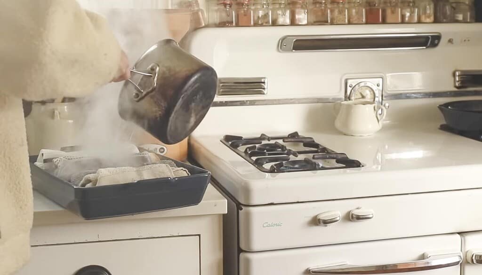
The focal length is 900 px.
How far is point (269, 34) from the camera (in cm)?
255.2
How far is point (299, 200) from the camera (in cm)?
203.9
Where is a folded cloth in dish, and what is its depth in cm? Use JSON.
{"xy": [131, 175], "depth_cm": 194.9}
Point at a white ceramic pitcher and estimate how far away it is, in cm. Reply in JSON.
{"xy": [359, 117], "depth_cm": 253.6}
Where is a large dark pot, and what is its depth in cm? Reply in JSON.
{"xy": [168, 92], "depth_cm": 185.9}
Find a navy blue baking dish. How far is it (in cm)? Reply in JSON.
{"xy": [124, 193], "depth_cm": 189.8}
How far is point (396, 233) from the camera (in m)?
2.101
